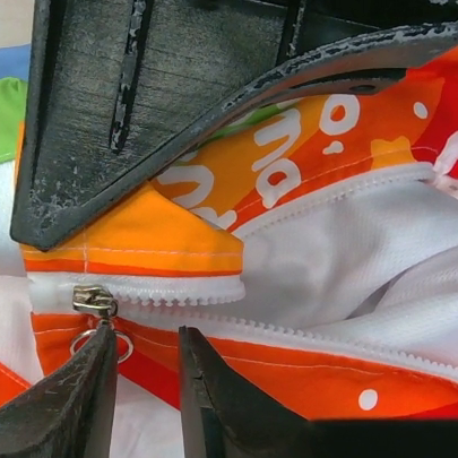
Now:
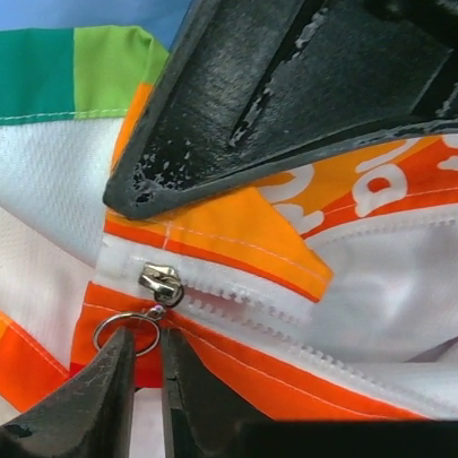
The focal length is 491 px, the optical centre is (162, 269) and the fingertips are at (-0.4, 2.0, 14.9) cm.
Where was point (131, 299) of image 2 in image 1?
[75, 317]
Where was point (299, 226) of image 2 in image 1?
[216, 226]
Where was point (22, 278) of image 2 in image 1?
out of view
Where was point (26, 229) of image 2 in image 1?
out of view
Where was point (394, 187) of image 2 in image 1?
[289, 177]
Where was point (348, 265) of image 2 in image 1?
[270, 252]
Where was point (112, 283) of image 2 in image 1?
[52, 310]
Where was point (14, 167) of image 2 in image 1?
out of view
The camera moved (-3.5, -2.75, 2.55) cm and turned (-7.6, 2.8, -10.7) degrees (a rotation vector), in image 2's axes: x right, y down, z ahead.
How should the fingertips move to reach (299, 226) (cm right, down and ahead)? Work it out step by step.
Same point in image 1: (216, 226)
Lens distortion: small
Without the rotation = (216, 226) rotated by (7.6, -2.8, 10.7) degrees = (206, 169)
Disparity in x = 206 - 299 = -93 px
Pixels from centre = 206 - 162 = 44 px
Depth = (focal length * move right - pixels from centre * move ahead) / disparity = (491 * (-3.5) - 44 * 2.55) / (-93) = (-1718.5 - 112.2) / (-93) = -1830.7 / (-93) = 19.7 cm
Right of the camera = (x - centre x) * depth / focal length = (299 - 162) * 19.7 / 491 = 5.5 cm
Down from the camera = (y - centre y) * depth / focal length = (226 - 269) * 19.7 / 491 = -1.7 cm
Offset = (right, down, depth) - fingertips = (5.5, -1.7, 19.7) - (-0.4, 2.0, 14.9) = (5.9, -3.7, 4.8) cm
Between the fingers? no
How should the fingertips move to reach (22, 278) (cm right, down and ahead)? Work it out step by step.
Same point in image 1: out of view, so can't triangulate
Depth by eye ≈ 18.0 cm
Right of the camera = (x - centre x) * depth / focal length = (22 - 162) * 18.0 / 491 = -5.1 cm
Down from the camera = (y - centre y) * depth / focal length = (278 - 269) * 18.0 / 491 = 0.3 cm
Offset = (right, down, depth) - fingertips = (-5.1, 0.3, 18.0) - (-0.4, 2.0, 14.9) = (-4.7, -1.7, 3.1) cm
Between the fingers? no
